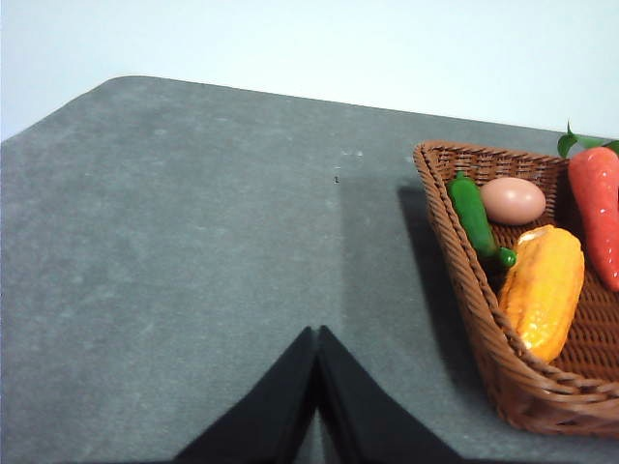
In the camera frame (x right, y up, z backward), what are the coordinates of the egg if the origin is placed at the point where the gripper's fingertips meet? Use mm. (181, 59, -285)
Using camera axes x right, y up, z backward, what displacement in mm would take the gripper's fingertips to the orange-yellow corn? (136, -6, -144)
